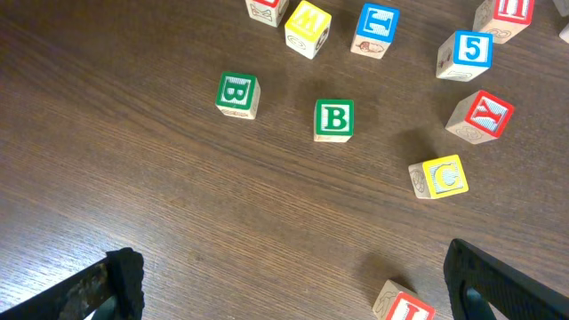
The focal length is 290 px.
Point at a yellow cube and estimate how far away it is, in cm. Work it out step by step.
Location: (437, 174)
Endpoints: (433, 159), (443, 196)
Size in pixels = sqrt((443 - 433)^2 + (196 - 159)^2) = 38 px
Physical size: about 2.9 cm
Distance = focal length * physical size / size in pixels = 290 * 2.9 / 38 = 22.1 cm
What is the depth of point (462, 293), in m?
0.082
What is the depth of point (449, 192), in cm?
22.2
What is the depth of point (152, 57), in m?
0.281
